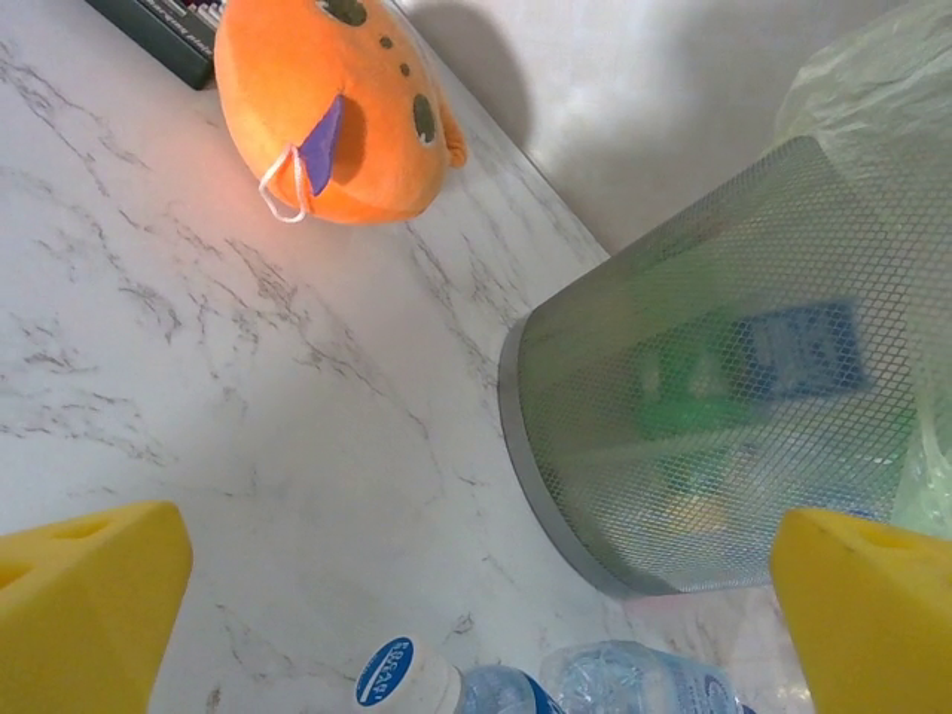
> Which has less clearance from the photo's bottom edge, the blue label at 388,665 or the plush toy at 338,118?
the blue label
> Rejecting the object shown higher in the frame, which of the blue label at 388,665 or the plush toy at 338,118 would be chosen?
the blue label
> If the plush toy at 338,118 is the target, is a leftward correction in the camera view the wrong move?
no
